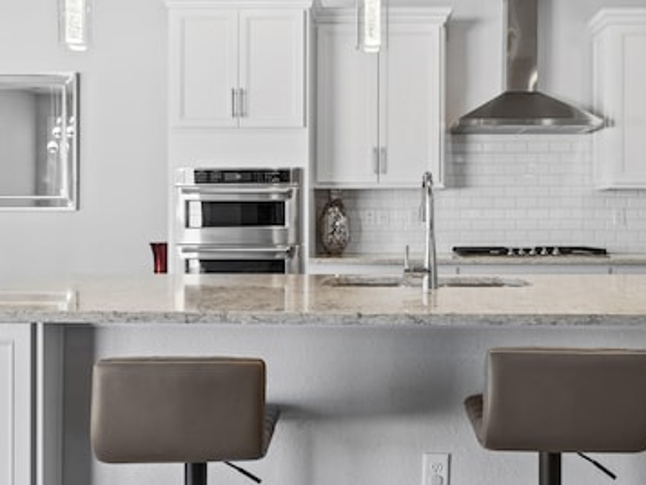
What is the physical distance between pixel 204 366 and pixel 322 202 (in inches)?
130

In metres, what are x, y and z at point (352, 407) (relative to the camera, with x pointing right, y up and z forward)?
(0.09, -0.49, 2.40)

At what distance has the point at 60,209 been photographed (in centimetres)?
539

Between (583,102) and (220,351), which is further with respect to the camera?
(583,102)

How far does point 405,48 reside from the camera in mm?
4778

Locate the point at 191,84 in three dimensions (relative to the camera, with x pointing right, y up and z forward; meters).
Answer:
(-0.77, 0.93, 4.67)

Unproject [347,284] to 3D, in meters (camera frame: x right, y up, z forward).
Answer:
(0.09, -0.15, 2.81)

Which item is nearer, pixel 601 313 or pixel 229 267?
pixel 601 313

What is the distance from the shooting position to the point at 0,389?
7.48ft

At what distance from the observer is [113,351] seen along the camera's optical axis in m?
2.43

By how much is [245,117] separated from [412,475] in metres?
2.76

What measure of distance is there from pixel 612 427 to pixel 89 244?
4198mm

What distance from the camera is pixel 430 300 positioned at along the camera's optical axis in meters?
2.28

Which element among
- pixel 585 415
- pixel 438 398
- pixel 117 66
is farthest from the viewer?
pixel 117 66

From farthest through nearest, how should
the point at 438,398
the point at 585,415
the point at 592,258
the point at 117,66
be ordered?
the point at 117,66 > the point at 592,258 > the point at 438,398 > the point at 585,415

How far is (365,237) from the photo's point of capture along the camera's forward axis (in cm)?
523

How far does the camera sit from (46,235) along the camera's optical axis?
5434 millimetres

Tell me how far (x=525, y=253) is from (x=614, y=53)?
1.34 meters

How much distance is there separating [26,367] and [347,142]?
2.89 metres

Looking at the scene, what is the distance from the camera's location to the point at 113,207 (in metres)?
5.38

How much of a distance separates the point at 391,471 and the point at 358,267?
2363 mm

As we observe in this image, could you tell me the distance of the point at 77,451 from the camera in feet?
7.99

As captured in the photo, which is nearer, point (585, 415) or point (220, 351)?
point (585, 415)
